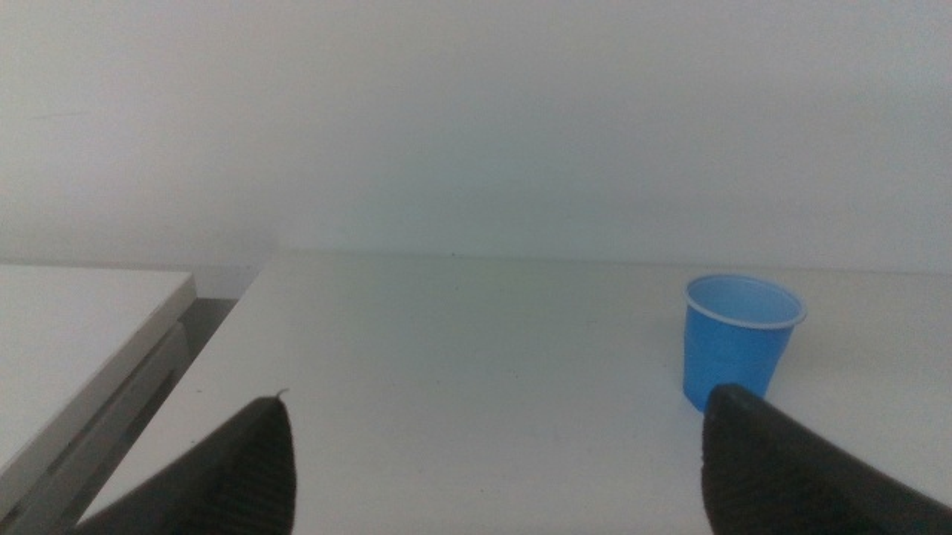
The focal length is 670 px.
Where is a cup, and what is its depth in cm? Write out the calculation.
Position in the image: (740, 341)
Opposite edges: (683, 343), (787, 343)
Apparent span = 787 - 683 = 104 px
Physical span: about 6.1 cm
Distance from the camera = focal length * physical span / apparent span = 670 * 6.1 / 104 = 39.3 cm
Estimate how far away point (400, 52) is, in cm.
56.9
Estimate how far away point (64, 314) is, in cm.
53.1
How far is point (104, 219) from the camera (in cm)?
64.4
